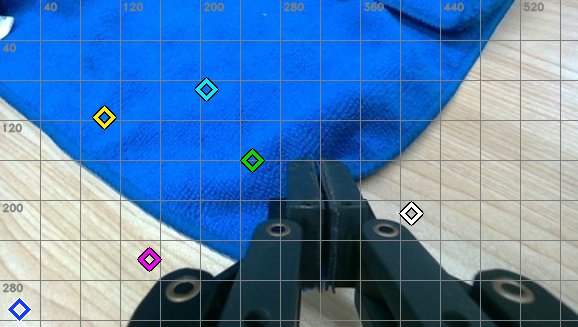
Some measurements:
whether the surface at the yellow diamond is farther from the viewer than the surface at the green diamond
yes

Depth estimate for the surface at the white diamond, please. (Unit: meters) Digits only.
0.110

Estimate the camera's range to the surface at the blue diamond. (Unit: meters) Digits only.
0.104

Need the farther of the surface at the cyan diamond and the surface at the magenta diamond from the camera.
surface at the cyan diamond

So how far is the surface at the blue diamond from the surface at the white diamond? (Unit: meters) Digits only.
0.144

